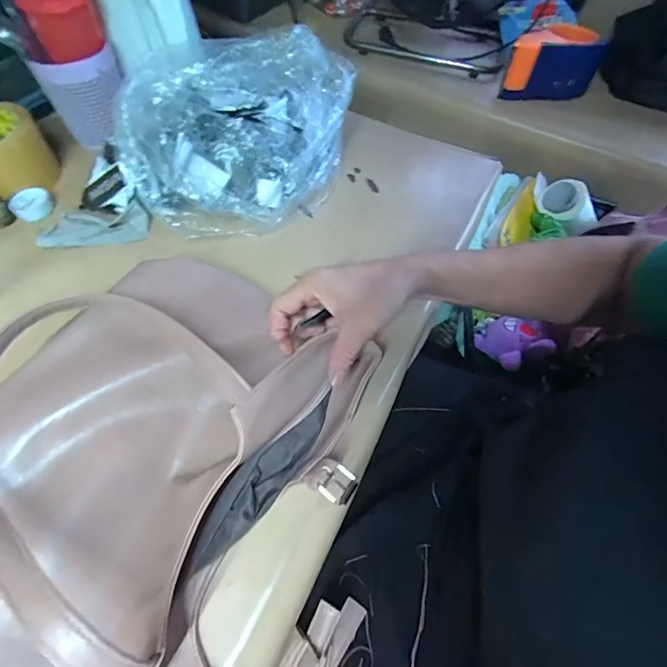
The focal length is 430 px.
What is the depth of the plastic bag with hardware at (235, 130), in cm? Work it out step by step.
Endpoints: (114, 130), (342, 130)
Actual size ≈ 26.8 cm
Size in pixels = 342 - 114 = 228 px
Distance from the camera = focal length * actual size / size in pixels = 430 * 26.8 / 228 = 50.5 cm
